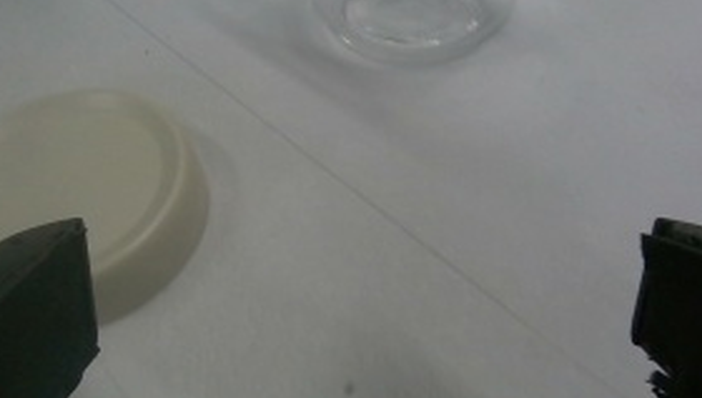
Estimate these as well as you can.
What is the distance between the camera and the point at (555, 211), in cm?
17.8 centimetres.
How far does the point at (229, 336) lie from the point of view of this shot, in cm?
15.2 centimetres.
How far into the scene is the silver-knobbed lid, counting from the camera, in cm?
No silver-knobbed lid in this image.
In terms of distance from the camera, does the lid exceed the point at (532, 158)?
No.
